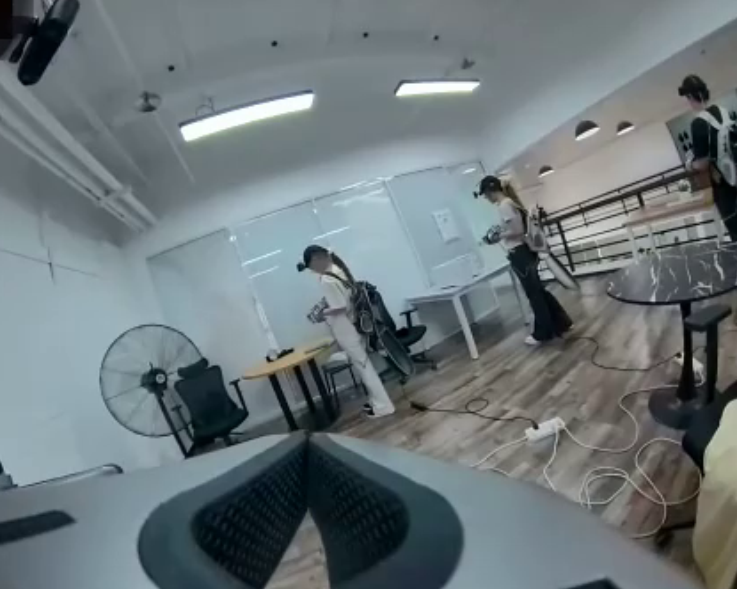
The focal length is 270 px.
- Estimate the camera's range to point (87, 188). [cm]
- 155.7 cm
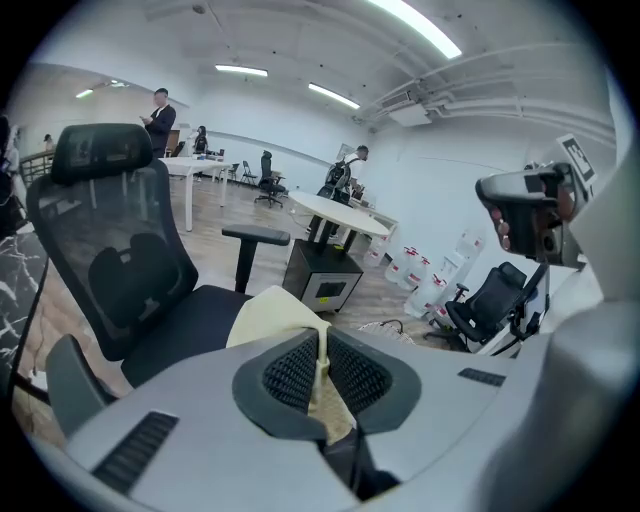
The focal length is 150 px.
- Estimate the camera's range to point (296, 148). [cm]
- 473.5 cm
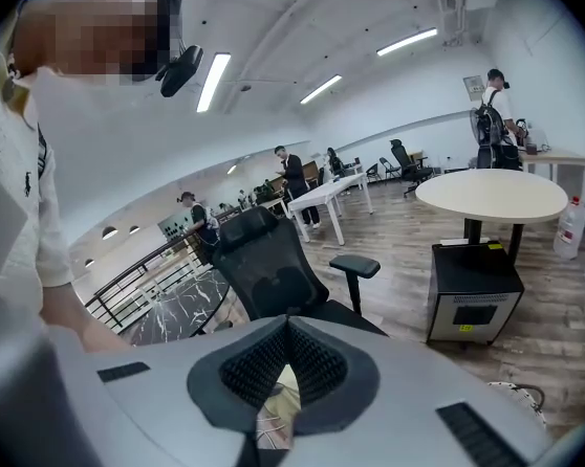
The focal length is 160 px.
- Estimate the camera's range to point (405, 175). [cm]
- 294.3 cm
